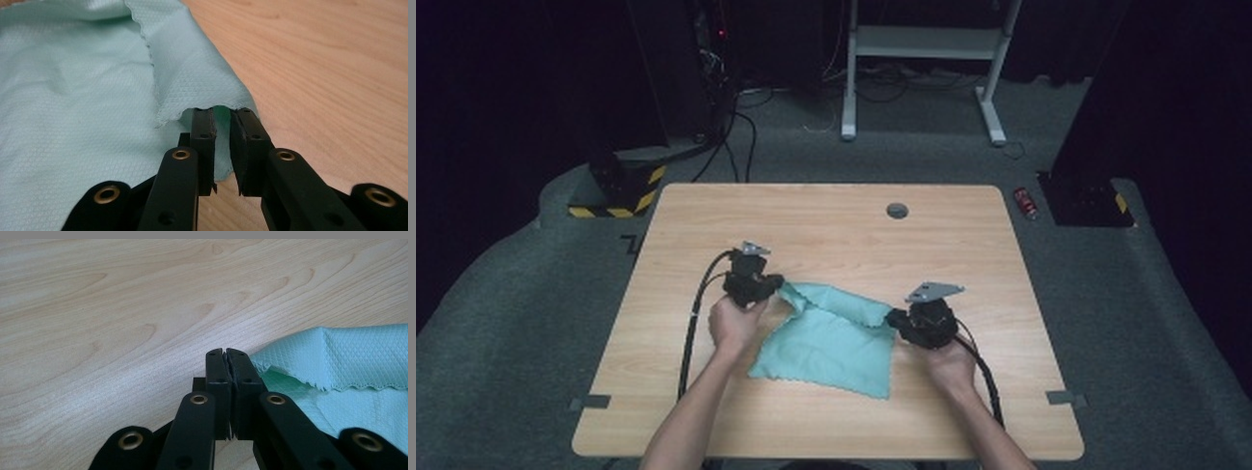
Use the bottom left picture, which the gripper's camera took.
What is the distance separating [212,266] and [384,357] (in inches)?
6.01

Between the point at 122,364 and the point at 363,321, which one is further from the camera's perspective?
the point at 363,321

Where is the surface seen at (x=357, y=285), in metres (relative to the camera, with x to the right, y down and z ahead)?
(0.154, -0.069, 0.208)

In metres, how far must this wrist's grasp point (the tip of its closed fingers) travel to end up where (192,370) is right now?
0.037

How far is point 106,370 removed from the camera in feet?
0.455

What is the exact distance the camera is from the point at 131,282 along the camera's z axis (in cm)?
17.3

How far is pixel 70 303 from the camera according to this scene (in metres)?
0.157

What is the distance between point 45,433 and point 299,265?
24.8cm

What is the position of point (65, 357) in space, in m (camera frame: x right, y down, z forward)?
(-0.093, 0.001, 0.139)

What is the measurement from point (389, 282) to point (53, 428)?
31.8cm

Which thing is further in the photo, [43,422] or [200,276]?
[200,276]

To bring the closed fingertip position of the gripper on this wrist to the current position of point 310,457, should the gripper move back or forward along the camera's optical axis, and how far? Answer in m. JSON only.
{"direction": "back", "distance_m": 0.065}

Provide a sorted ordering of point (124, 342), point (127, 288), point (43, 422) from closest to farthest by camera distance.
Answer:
point (43, 422)
point (124, 342)
point (127, 288)

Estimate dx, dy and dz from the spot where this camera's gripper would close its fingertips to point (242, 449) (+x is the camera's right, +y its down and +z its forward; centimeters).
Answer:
(1.4, 5.1, 1.5)

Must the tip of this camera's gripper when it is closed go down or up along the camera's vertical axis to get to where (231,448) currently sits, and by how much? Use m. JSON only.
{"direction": "down", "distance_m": 0.050}

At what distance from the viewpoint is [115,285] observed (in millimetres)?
169

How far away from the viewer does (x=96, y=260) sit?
17.8cm

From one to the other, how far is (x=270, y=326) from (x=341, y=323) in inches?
2.66

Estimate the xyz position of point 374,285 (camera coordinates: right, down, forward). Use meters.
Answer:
(0.174, -0.070, 0.211)

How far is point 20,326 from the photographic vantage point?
0.472ft

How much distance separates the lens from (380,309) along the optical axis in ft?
0.646

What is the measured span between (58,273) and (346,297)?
0.843 feet

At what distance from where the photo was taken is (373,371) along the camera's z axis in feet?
0.478

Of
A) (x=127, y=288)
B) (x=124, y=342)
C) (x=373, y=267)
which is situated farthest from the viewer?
(x=373, y=267)

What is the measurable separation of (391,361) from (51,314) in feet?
0.804

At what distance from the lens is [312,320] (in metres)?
0.180

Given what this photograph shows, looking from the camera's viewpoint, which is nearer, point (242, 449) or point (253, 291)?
point (242, 449)
